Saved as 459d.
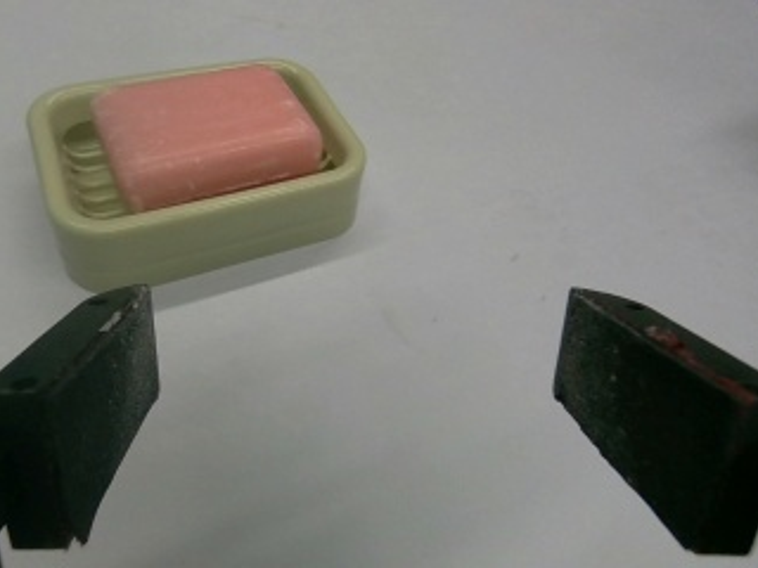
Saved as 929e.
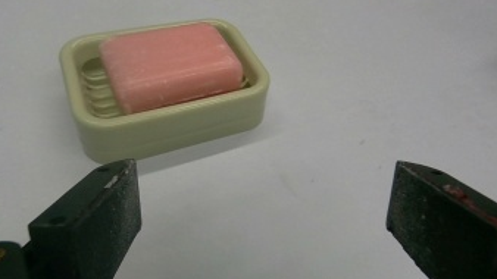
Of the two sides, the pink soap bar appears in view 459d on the left.
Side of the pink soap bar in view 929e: left.
